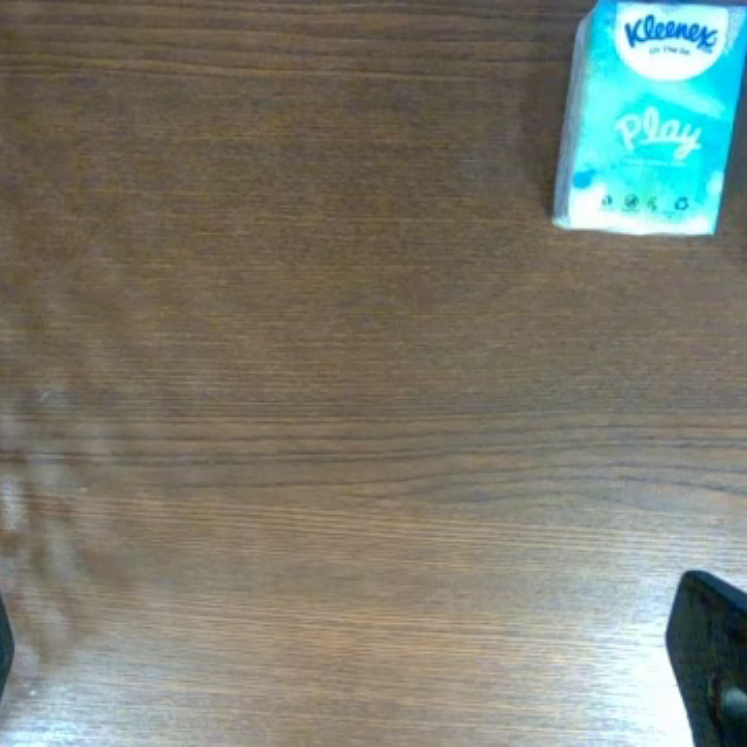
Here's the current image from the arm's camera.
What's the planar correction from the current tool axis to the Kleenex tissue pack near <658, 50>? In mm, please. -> 106 to the right / 71 up
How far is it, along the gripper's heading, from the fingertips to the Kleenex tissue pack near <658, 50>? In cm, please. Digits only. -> 18.1
